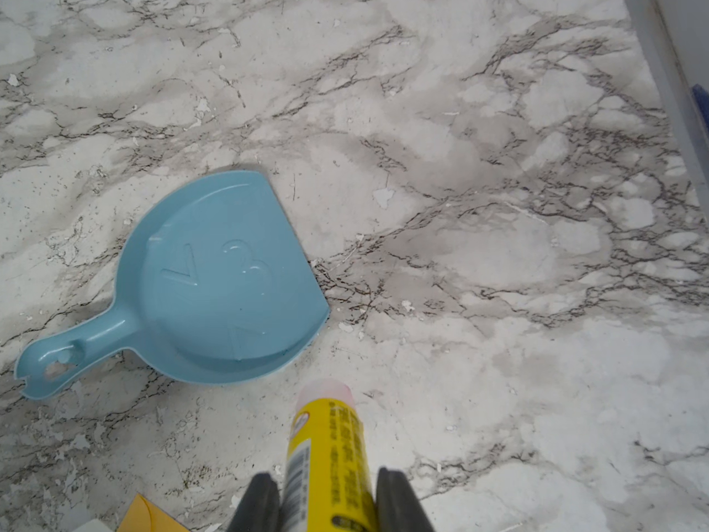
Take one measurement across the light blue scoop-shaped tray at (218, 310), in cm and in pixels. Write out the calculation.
Actual span ≈ 20.6 cm
Opposite edges: (24, 379), (299, 243)
Span in the image = sqrt((299 - 24)^2 + (379 - 243)^2) = 307 px
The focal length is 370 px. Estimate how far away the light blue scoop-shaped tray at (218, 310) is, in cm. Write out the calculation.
Depth = focal length * actual span / span in the image = 370 * 20.6 / 307 = 24.8 cm
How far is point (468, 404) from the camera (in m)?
0.250
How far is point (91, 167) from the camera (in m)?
0.308
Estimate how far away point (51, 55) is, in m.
0.332
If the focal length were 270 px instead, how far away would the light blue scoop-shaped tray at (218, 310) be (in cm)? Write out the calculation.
Depth = focal length * actual span / span in the image = 270 * 20.6 / 307 = 18.1 cm
